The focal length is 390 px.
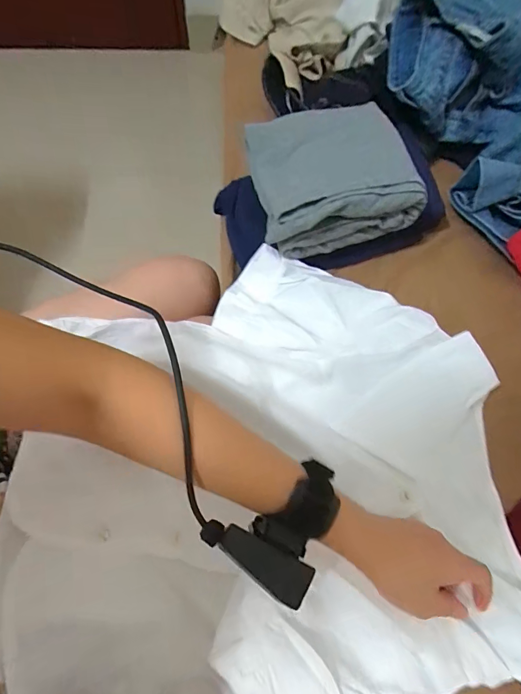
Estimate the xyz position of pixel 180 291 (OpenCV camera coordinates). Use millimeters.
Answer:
(-103, -72, 495)

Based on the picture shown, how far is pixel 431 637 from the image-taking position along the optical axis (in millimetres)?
322

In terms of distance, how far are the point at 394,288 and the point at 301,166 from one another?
0.185m

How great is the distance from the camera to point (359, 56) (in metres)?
0.537

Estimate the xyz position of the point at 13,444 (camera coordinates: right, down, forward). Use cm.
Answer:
(-24.8, 9.8, 38.8)

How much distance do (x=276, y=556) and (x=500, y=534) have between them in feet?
0.719

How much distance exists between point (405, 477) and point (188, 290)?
0.330 metres

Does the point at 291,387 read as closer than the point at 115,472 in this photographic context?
No

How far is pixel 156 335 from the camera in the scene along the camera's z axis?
1.334ft

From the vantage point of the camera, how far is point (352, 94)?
0.512 meters

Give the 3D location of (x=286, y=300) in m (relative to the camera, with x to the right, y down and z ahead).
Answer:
(0.031, -0.054, 0.450)

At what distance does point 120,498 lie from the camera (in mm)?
343

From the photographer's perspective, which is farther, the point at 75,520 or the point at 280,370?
the point at 280,370

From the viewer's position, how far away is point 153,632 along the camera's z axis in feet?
1.135

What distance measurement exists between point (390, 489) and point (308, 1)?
0.732 m

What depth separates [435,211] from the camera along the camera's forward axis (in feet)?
1.571

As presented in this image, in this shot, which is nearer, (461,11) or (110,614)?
(110,614)

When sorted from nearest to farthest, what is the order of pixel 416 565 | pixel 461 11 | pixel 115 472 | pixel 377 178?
pixel 416 565
pixel 115 472
pixel 377 178
pixel 461 11

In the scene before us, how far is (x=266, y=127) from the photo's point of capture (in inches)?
16.82

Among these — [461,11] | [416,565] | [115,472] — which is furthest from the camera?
[461,11]

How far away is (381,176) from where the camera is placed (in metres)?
0.394

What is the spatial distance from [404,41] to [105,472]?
609 mm

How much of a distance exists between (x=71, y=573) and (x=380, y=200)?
0.448 meters
